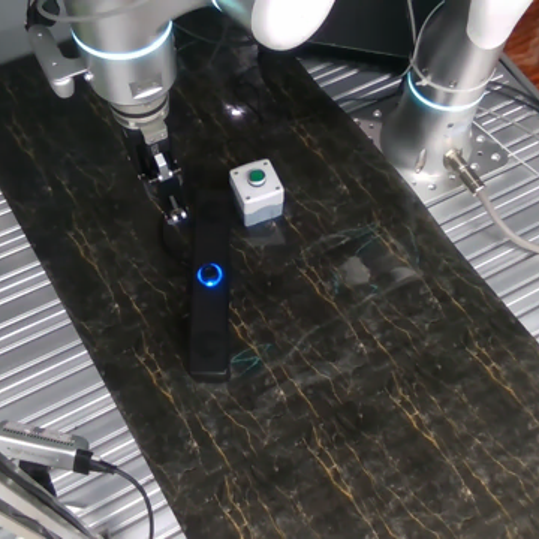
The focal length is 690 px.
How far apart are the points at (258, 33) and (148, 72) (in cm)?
13.4
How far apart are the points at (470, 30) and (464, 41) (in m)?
0.02
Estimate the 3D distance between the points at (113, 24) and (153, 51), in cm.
5.9
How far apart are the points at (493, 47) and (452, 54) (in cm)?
5.6
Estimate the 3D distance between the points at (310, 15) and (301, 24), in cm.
1.2
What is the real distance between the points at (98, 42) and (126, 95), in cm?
7.4
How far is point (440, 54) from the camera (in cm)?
100.2
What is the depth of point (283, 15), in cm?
62.0
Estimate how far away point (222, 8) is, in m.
0.66
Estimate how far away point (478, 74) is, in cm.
102.1
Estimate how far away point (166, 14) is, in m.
0.68
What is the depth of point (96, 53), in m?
0.68
